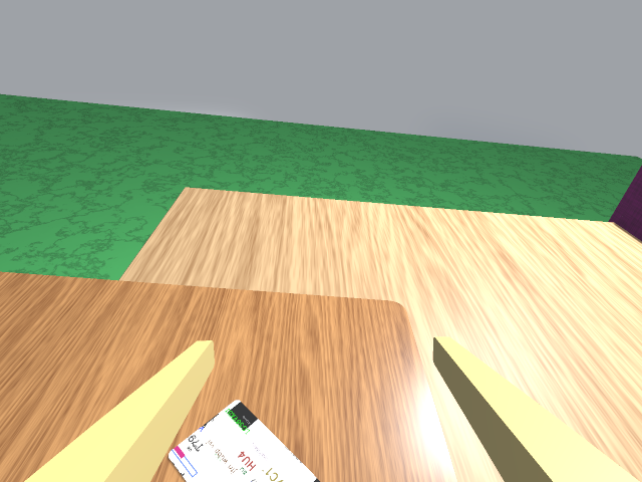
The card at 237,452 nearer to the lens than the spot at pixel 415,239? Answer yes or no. yes
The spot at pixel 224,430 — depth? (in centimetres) 23.9 cm
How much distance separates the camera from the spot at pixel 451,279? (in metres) 0.413 m
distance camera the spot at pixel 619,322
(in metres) 0.378 m
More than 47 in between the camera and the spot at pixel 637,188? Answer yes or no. no
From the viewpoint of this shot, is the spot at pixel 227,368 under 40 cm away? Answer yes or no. yes
